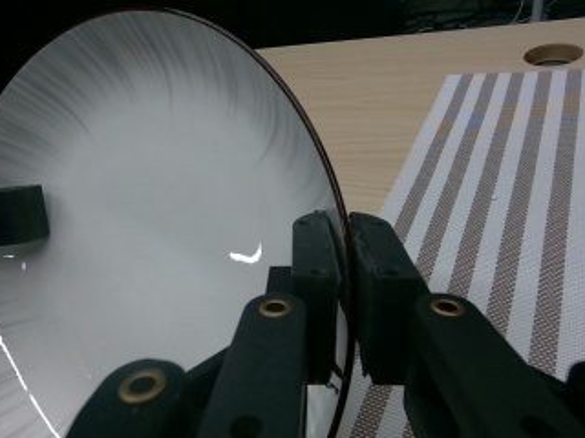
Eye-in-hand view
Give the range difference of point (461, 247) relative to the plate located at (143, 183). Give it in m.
0.089
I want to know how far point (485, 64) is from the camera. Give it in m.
0.401
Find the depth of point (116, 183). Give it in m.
0.165
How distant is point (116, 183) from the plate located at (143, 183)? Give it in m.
0.015
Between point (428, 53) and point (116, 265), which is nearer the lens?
point (116, 265)
